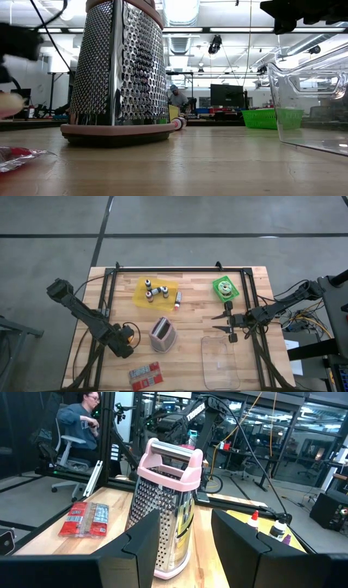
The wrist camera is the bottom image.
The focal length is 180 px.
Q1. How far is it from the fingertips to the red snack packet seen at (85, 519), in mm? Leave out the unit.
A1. 439

